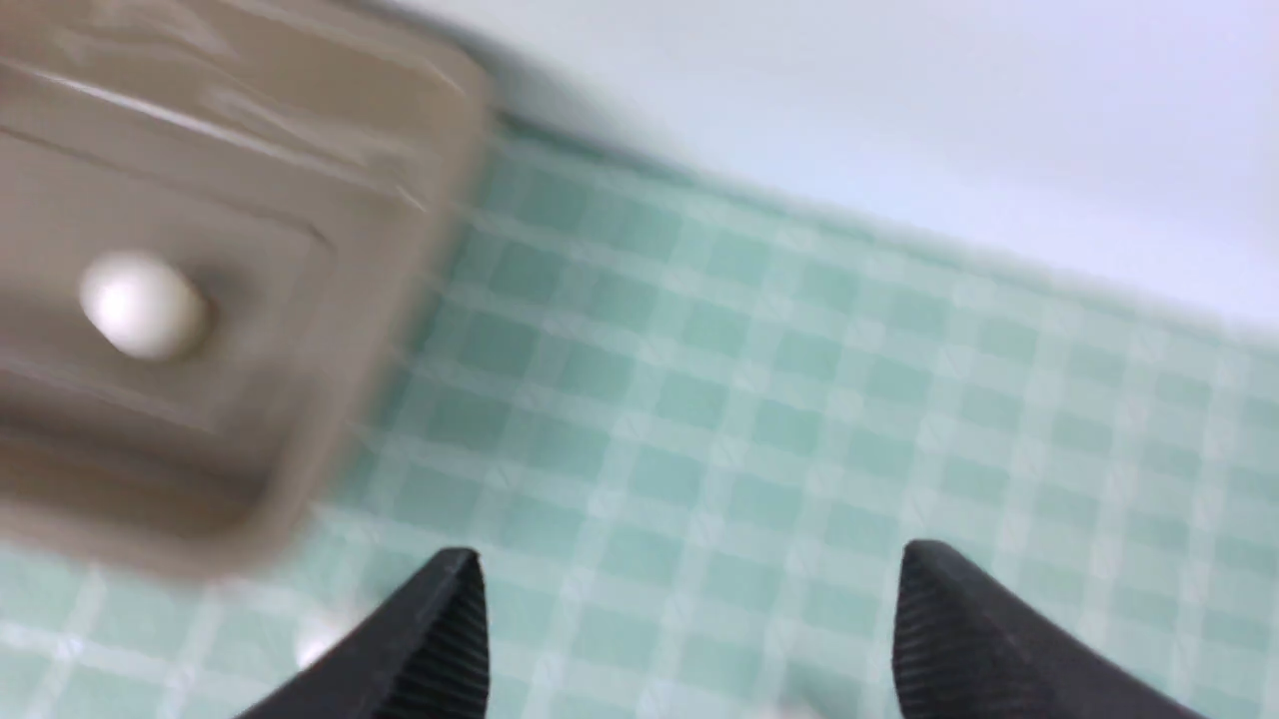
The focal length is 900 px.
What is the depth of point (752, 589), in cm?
41.9
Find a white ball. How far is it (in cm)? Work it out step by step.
Location: (144, 306)
Edge pixels: (107, 339), (177, 270)
Apparent size = sqrt((177 - 107)^2 + (339 - 270)^2) = 98 px
Actual size ≈ 4.0 cm
Distance = focal length * actual size / apparent size = 900 * 4.0 / 98 = 36.7 cm
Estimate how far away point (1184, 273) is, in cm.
42.6
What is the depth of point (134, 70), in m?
0.405
